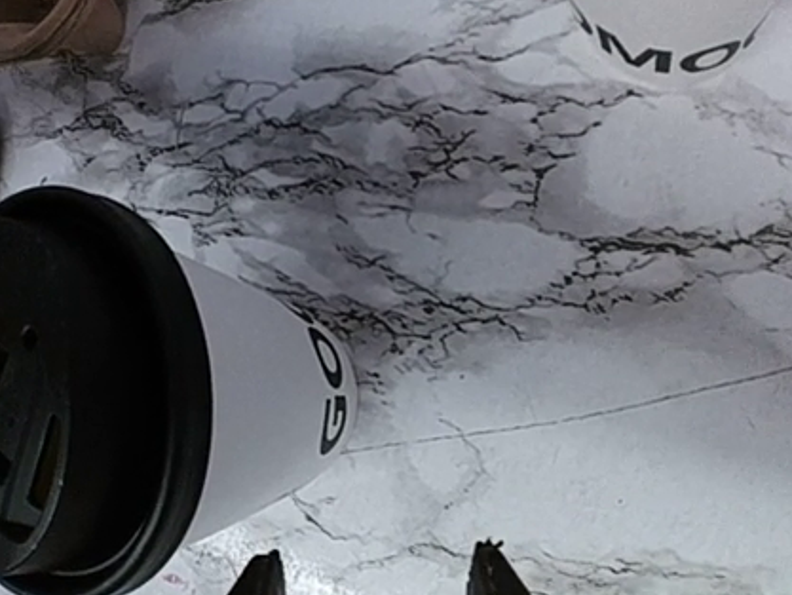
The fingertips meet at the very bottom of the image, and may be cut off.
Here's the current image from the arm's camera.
The displacement from the fingertips to the lid seen at (x=56, y=371) in the end-effector frame is 54 mm to the left, 25 mm up and 21 mm forward.
